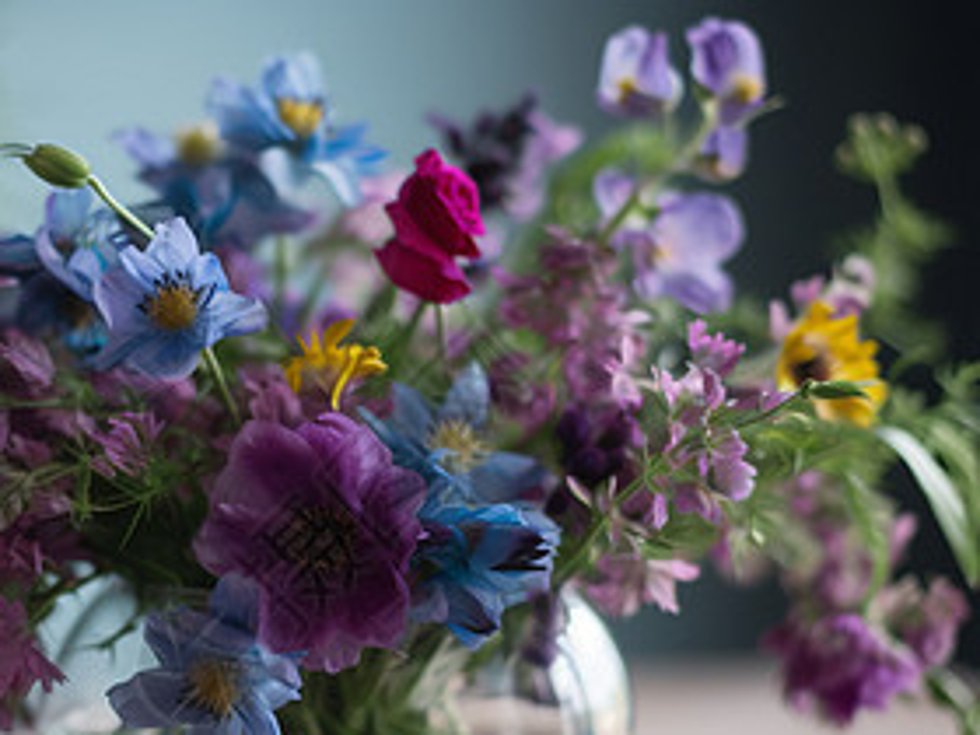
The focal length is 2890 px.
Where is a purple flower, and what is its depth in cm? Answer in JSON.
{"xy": [316, 537], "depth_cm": 74.2}
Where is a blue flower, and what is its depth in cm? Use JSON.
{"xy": [211, 680], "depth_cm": 75.0}
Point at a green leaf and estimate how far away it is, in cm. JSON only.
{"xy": [939, 502], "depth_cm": 83.0}
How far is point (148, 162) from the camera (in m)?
0.871
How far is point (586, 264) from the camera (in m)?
0.826
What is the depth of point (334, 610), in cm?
73.8
